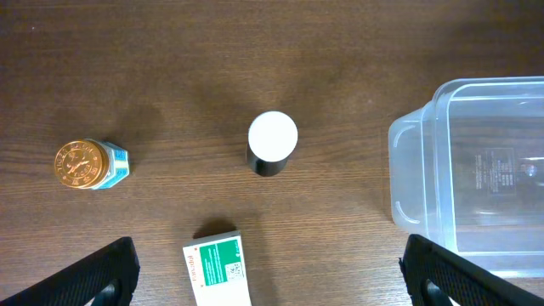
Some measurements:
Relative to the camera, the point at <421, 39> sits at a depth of 0.29 meters.
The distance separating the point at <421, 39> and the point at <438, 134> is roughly 0.16 meters.
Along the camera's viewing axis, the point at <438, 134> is 0.18 meters out.
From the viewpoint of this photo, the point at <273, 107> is 0.28 meters away.
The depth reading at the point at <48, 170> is 0.27 meters.
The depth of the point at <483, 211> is 0.28 meters.
